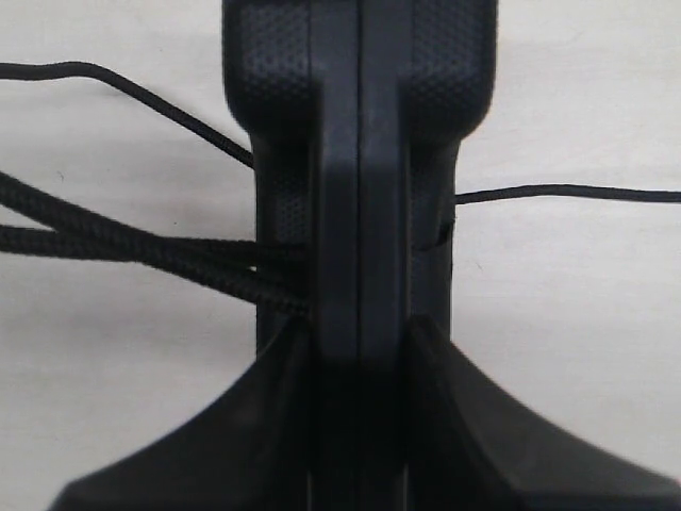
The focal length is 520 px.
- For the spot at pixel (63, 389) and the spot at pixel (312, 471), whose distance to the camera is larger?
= spot at pixel (63, 389)
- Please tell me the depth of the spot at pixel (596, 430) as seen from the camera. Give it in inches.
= 12.6
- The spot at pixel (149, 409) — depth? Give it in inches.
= 12.9
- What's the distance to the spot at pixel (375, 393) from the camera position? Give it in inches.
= 4.2
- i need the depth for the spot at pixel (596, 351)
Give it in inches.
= 12.6
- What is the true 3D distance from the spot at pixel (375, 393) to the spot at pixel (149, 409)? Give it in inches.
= 10.4
